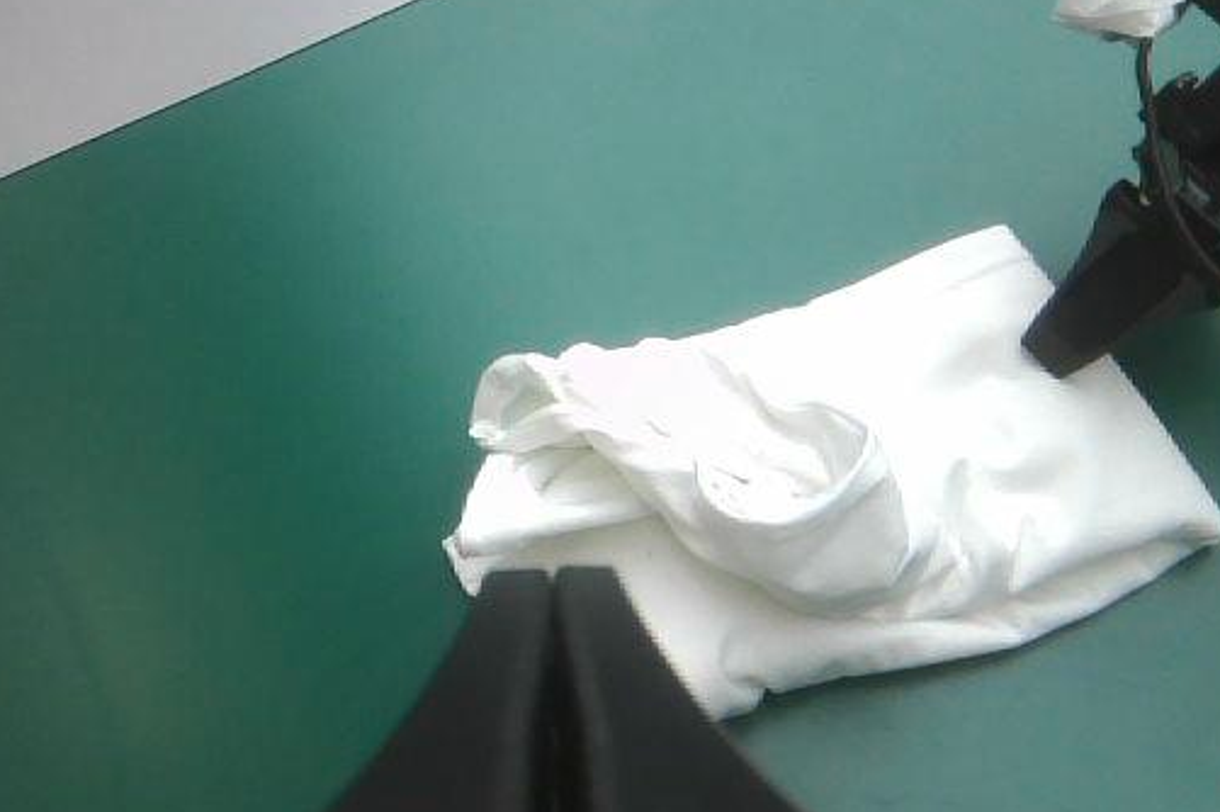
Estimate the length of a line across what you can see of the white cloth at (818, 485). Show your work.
Real span ≈ 28.3 cm
Edges: (461, 580), (1140, 400)
Span in pixels = sqrt((1140 - 461)^2 + (580 - 400)^2) = 702 px
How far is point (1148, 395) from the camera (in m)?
0.490
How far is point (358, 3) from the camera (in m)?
1.844
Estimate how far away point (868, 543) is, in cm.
41.2
